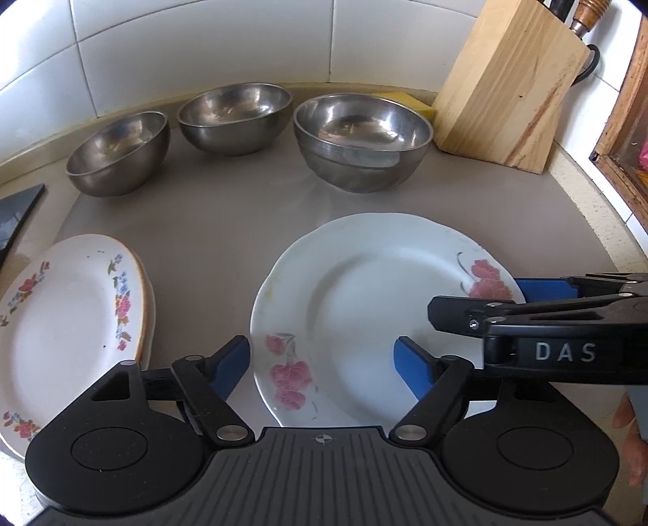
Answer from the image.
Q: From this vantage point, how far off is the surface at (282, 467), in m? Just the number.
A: 0.05
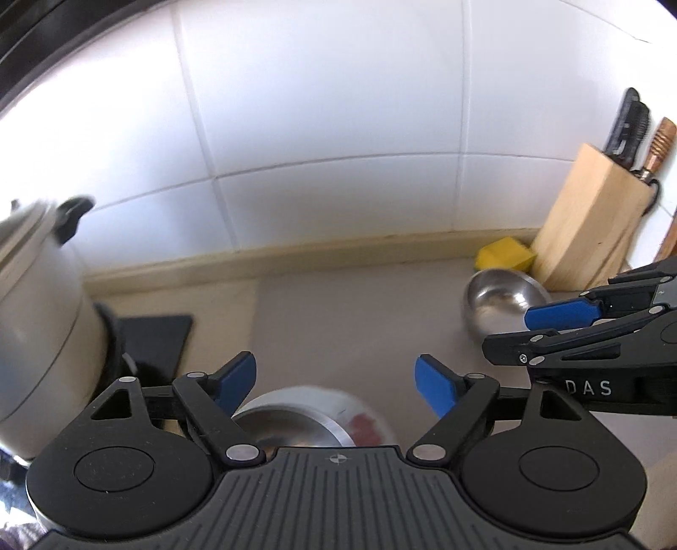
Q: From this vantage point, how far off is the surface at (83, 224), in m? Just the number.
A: 0.40
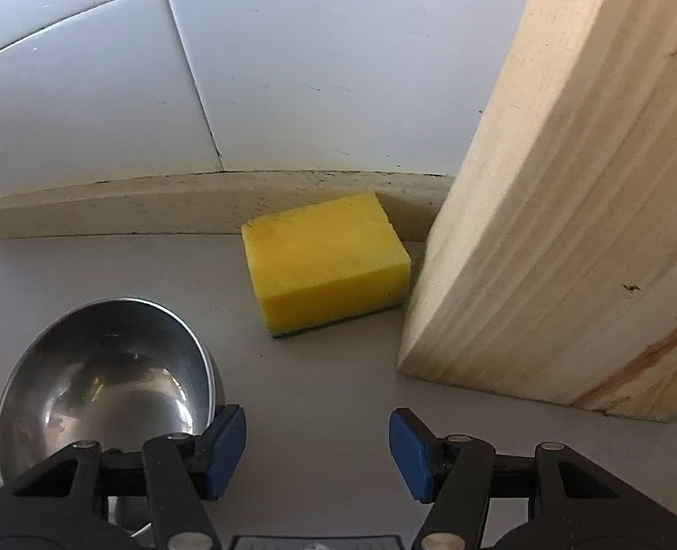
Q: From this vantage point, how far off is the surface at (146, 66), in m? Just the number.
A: 0.20
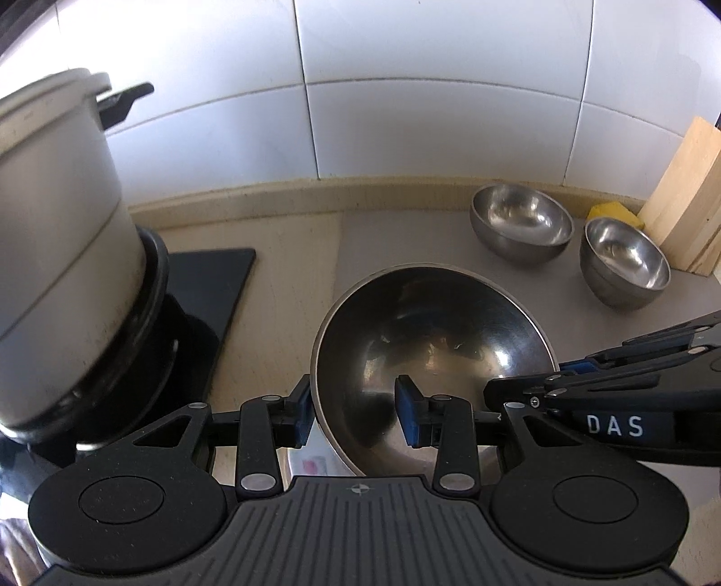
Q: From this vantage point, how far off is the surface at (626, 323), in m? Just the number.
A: 0.26
